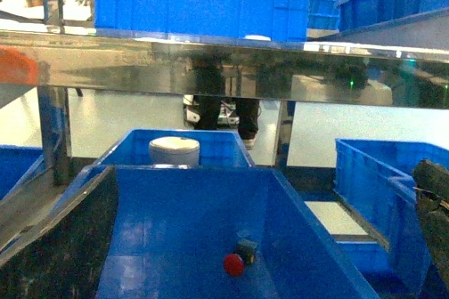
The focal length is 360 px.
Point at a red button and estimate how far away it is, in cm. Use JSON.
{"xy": [234, 266], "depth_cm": 61.7}
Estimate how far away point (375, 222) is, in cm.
88.1
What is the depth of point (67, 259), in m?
0.076
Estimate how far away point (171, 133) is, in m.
1.100
